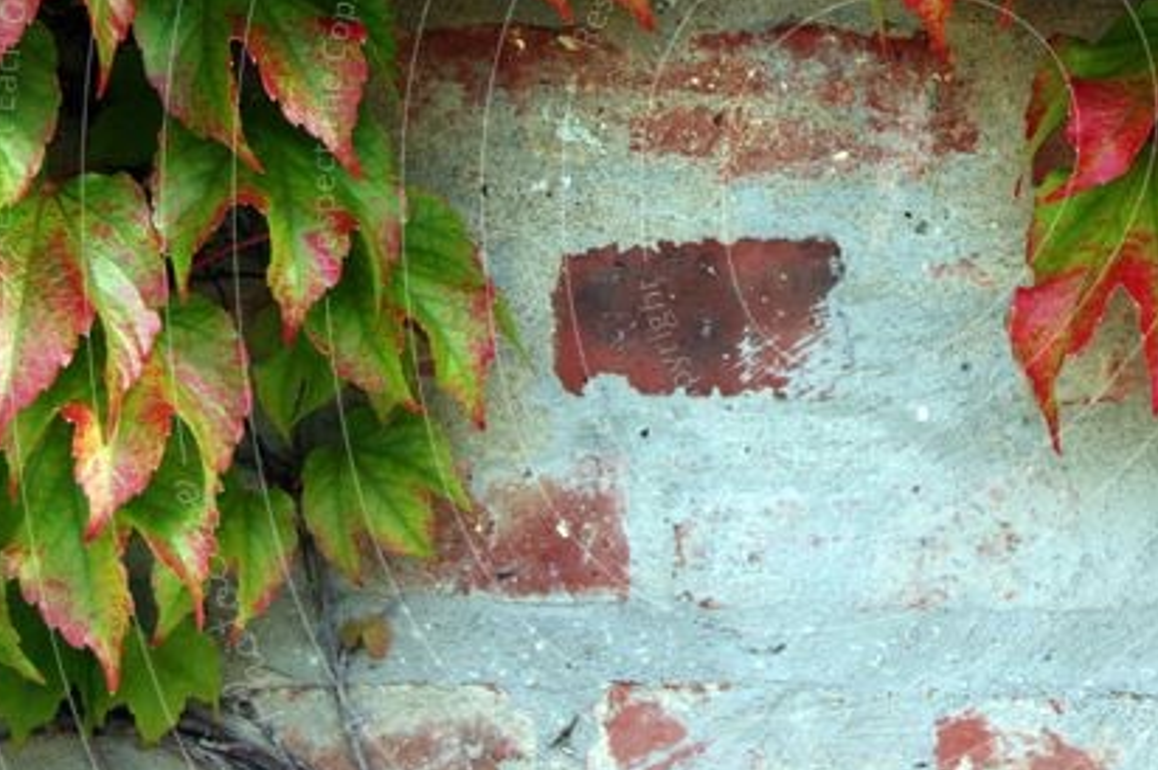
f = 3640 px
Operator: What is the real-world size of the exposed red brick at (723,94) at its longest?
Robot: around 0.8 feet
